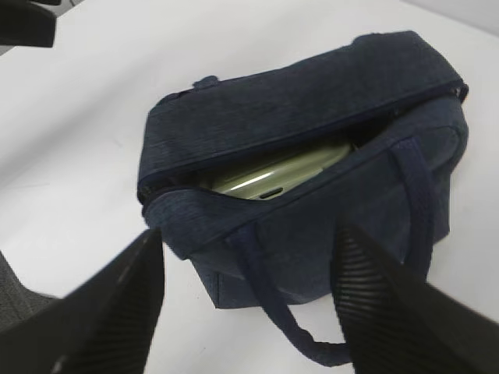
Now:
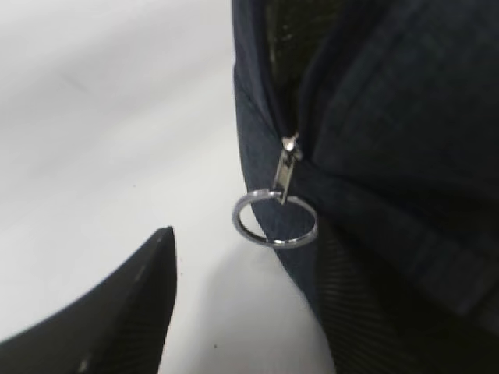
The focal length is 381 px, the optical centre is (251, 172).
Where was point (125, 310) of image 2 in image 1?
on the gripper
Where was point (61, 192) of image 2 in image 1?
[111, 205]
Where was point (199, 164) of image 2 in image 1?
hidden
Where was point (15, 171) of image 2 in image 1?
[90, 193]
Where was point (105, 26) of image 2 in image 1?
[135, 94]
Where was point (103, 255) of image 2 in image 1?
[128, 238]
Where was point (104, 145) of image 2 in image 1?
[131, 179]
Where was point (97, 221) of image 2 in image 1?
[126, 221]
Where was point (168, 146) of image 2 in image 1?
hidden
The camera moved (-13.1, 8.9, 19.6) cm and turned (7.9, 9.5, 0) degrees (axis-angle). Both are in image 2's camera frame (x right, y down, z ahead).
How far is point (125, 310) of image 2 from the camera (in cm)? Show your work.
In image 1: it moves with the camera, so can't triangulate
Depth by eye: about 7.4 cm
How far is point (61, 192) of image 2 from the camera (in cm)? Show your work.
In image 1: (111, 205)
Lens distortion: small
Without the rotation = (111, 205) rotated by (-7.9, -9.5, 0) degrees = (29, 264)
Shift in y = 264 - 192 = 72 px
Pixels from centre = 264 - 172 = 92 px
Depth = (focal length * move down - pixels from centre * move ahead) / shift = (381 * 8.9 - 92 * 19.6) / 72 = (3390.9 - 1803.2) / 72 = 1587.7 / 72 = 22.1 cm
